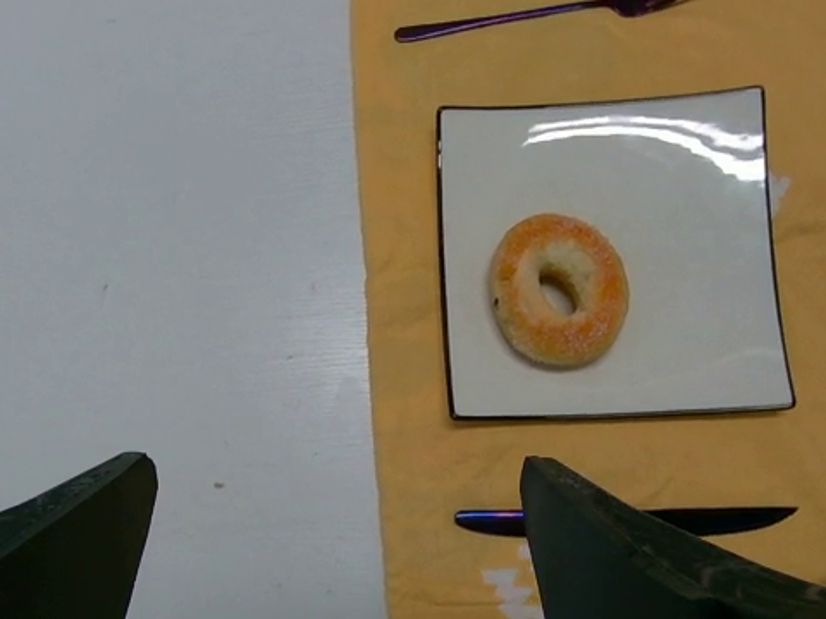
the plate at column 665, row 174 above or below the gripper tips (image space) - above
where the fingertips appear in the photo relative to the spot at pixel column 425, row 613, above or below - above
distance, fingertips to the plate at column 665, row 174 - 404 millimetres
